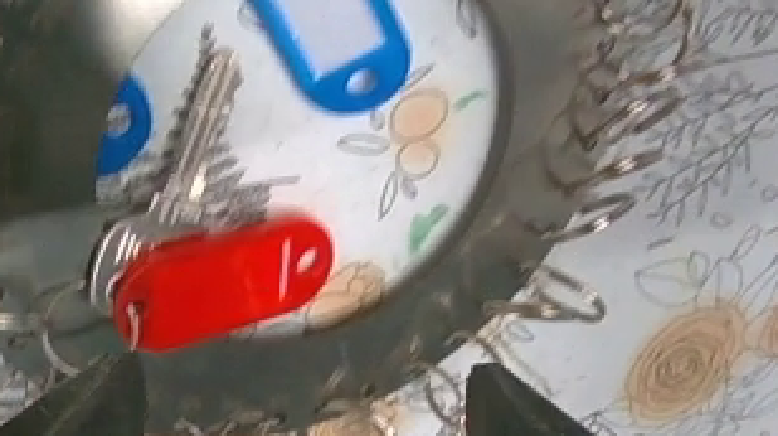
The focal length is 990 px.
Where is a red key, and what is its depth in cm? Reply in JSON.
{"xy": [225, 281], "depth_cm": 19.4}
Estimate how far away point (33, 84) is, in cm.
16.1
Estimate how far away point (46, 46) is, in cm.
15.9
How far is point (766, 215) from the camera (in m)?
0.259
